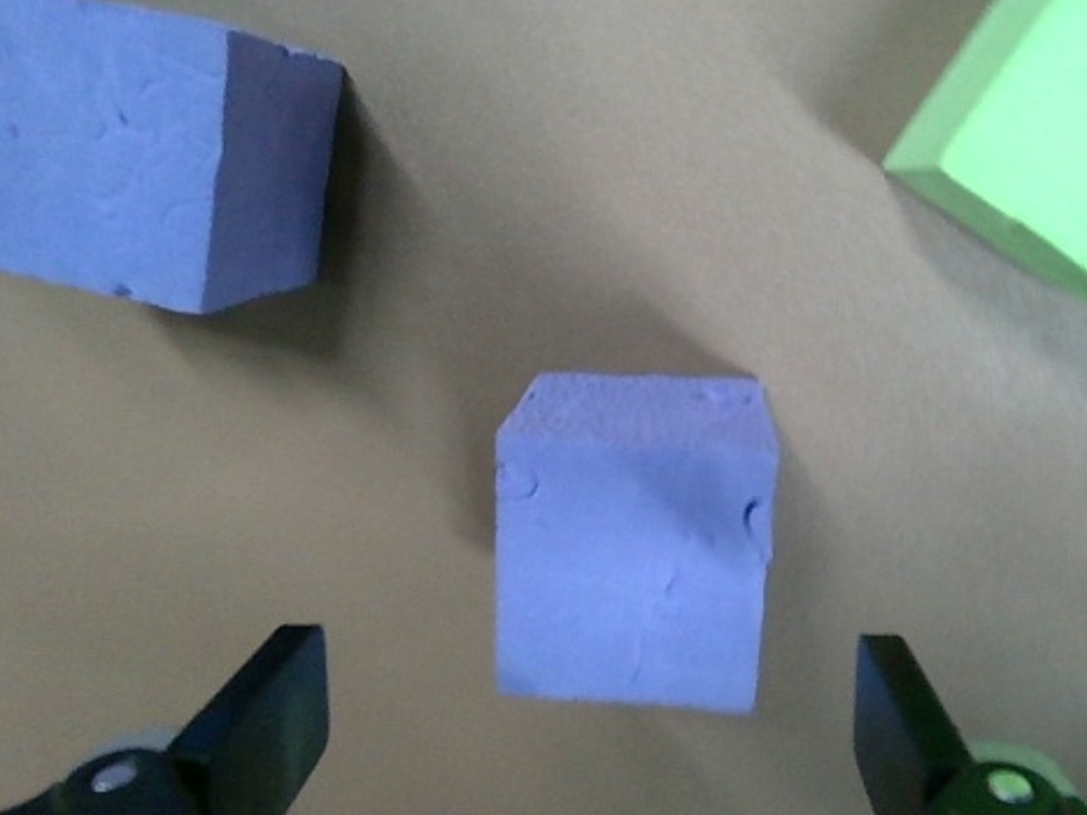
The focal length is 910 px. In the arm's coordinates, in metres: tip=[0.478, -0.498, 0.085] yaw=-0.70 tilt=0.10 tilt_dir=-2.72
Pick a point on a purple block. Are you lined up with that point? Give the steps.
Purple block: pixel (634, 478)
Where the gripper would land: (607, 602)
Error right in the picture ≈ 0.006 m
Error up in the picture ≈ 0.029 m
Picture right, in the arm's axes = (cos(yaw), sin(yaw)) = (cos(-0.70), sin(-0.70)) = (0.765, -0.644)
Picture up, in the arm's axes = (-sin(yaw), cos(yaw)) = (0.644, 0.765)
Move = error right * picture right + error up * picture up = 0.006 * (0.765, -0.644) + 0.029 * (0.644, 0.765) = (0.023, 0.018) m
Target = tip + move = (0.478, -0.498) + (0.023, 0.018) = (0.501, -0.480) m
Distance to move = sqrt(0.023^2 + 0.018^2) = 0.029 m
Lined up (within 0.02 m)? 0.029 >= 0.02, so no
